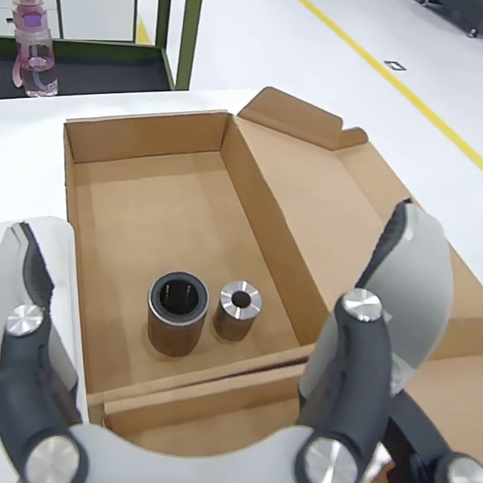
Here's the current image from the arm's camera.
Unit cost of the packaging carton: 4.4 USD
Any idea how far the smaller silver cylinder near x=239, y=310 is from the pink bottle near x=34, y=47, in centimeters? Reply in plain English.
Roughly 76.6 centimeters in a straight line.
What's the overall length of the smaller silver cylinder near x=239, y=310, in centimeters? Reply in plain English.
It's 6.1 centimeters long.
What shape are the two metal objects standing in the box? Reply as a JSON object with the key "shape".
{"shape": "cylinder"}
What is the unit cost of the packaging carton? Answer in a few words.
4.4 USD
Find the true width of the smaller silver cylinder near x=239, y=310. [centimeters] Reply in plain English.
About 3.7 centimeters across.
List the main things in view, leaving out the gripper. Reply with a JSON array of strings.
["open cardboard box", "larger dark hollow cylinder", "smaller silver cylinder", "pink bottle", "white table", "green-framed rack"]
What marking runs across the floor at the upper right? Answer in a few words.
A yellow line
